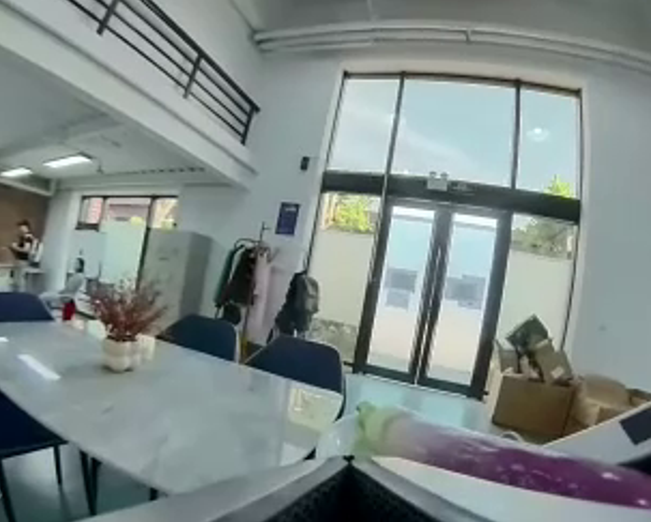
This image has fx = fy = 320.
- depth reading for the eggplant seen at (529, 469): 0.10 m
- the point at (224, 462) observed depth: 0.45 m
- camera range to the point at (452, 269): 4.03 m
